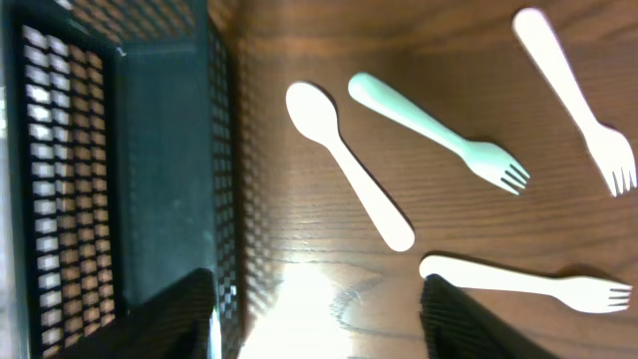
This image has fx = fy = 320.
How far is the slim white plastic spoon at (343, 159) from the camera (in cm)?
26.1
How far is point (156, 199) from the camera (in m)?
0.277
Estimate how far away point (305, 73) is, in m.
0.266
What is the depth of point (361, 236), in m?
0.267
